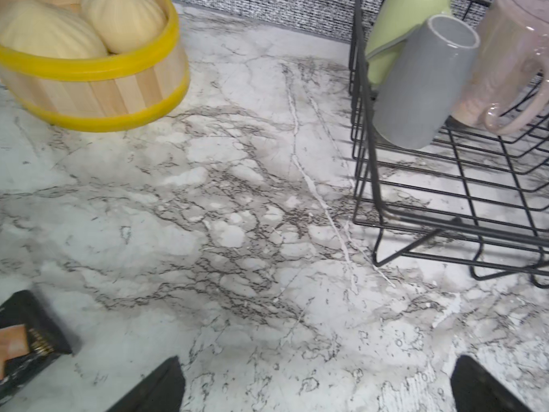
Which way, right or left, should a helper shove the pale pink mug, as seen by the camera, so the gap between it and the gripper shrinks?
Left

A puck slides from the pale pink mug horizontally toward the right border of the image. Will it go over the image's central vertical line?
No

